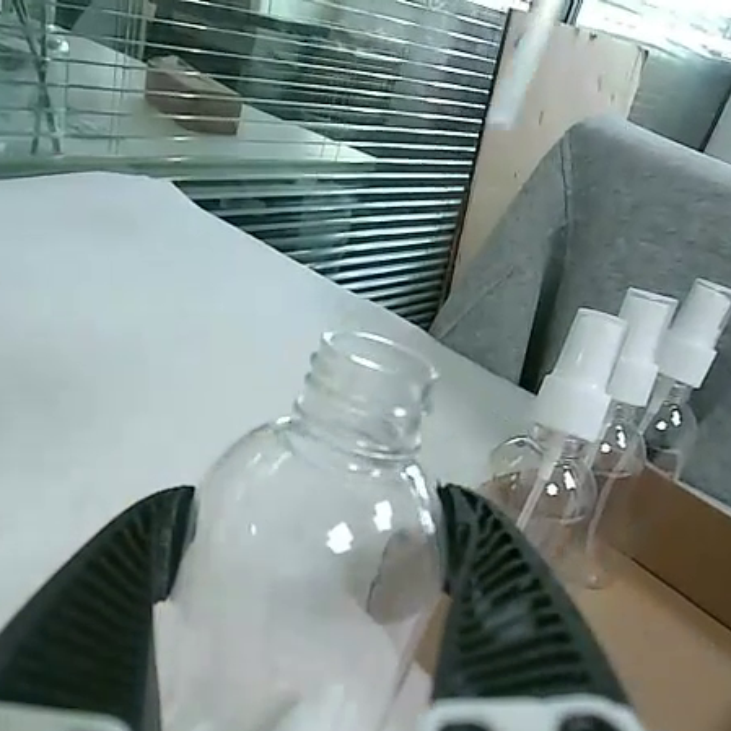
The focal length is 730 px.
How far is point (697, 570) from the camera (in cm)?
37.4
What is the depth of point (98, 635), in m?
0.093
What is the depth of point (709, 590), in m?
0.373
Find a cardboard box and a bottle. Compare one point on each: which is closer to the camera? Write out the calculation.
Cardboard box: at (707, 625), depth ≈ 37.3 cm
Bottle: at (686, 349), depth ≈ 31.5 cm
Comparison: 31.5 < 37.3
Closer: bottle
